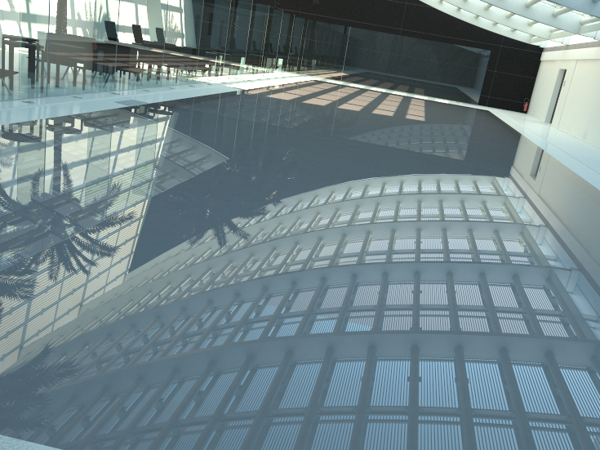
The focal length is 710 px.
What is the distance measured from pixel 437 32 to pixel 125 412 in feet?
123

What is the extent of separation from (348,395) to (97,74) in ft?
40.1

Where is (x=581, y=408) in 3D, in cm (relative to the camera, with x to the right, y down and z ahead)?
(153, 99, 377)

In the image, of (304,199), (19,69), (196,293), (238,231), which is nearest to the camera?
(196,293)

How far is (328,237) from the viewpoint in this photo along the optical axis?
21.4 feet

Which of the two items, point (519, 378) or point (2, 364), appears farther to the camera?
point (519, 378)

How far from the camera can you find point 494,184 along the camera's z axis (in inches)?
455

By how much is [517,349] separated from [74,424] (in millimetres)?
2853

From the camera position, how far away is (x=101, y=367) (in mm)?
3346

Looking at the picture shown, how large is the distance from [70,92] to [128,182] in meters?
6.73

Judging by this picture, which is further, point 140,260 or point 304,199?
point 304,199

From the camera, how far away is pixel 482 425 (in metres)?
3.39

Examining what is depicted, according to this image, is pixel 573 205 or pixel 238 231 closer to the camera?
pixel 238 231

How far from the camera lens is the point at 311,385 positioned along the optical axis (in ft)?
11.5

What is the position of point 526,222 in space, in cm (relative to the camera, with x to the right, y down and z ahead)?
(278, -2, 882)

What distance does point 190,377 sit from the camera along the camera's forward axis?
3.39 metres

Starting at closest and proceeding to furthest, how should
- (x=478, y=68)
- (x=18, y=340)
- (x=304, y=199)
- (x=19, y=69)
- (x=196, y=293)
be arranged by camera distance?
(x=18, y=340)
(x=196, y=293)
(x=304, y=199)
(x=19, y=69)
(x=478, y=68)

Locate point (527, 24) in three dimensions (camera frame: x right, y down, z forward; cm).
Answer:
(948, -824, 3116)

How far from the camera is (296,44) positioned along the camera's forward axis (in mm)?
35772

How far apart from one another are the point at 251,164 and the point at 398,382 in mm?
6215

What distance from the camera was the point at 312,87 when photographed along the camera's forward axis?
29399 millimetres

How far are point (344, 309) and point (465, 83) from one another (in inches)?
1347

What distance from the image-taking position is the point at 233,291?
4.69 metres
